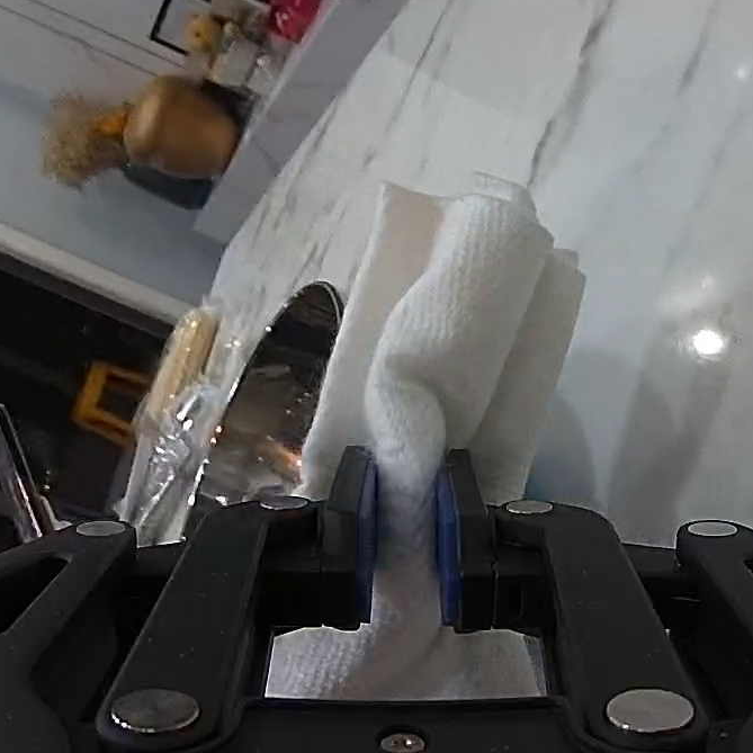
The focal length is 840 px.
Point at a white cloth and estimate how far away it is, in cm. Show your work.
Position in the image: (463, 310)
Edge pixels: (311, 429), (533, 453)
Size in pixels = √((533 - 311)² + (453 - 429)²) = 223 px
True size ≈ 4.0 cm
Distance from the camera = focal length × true size / size in pixels = 840 × 4.0 / 223 = 15.1 cm
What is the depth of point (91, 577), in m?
0.076
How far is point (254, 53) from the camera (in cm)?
222.0
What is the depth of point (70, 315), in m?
3.135
